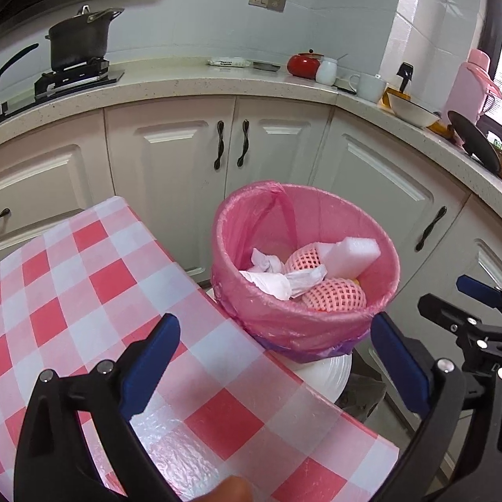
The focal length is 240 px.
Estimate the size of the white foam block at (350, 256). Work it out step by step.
Actual span ≈ 8.1 cm
Endpoints: (328, 278), (370, 238)
Span in pixels = √((370 − 328)² + (278 − 238)²) = 58 px
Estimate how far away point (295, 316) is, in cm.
21.0
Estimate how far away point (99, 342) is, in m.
0.205
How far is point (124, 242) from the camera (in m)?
0.312
